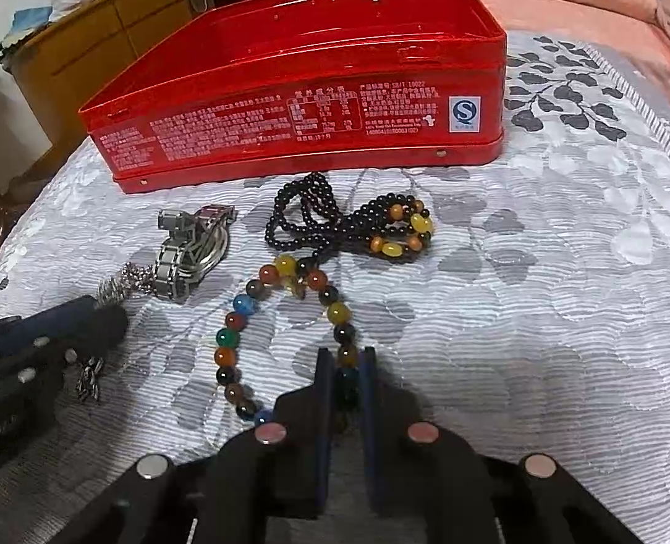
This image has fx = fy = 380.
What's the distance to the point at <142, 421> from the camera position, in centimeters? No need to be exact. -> 13
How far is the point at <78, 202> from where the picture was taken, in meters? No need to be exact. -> 0.24
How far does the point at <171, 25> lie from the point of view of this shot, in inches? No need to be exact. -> 54
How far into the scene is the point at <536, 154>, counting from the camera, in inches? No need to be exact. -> 7
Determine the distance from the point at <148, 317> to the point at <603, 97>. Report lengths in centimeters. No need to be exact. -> 33
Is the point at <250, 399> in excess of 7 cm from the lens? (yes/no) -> yes
